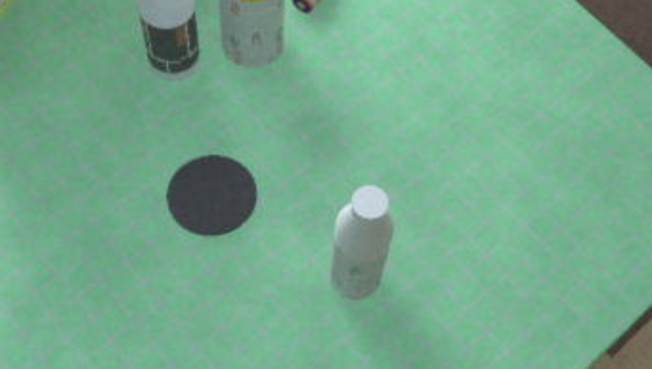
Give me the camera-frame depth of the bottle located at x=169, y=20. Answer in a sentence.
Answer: Along the camera's viewing axis, the bottle located at x=169, y=20 is 36.5 in out.
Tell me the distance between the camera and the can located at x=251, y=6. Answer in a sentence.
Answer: In camera coordinates, the can located at x=251, y=6 has a depth of 36.8 in.
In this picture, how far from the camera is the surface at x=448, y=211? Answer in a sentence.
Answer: The picture puts the surface at x=448, y=211 at a depth of 38.1 in.
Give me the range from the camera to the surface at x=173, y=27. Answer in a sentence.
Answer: From where the picture was taken, the surface at x=173, y=27 is about 36.9 in away.
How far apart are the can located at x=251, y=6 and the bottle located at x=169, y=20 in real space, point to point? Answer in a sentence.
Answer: The can located at x=251, y=6 and the bottle located at x=169, y=20 are 3.1 in apart.
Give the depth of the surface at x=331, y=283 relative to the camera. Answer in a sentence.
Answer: In this image, the depth of the surface at x=331, y=283 is roughly 36.3 in.
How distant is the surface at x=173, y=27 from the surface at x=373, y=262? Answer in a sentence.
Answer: Taking depth into account, the surface at x=373, y=262 and the surface at x=173, y=27 are 12.0 in apart.
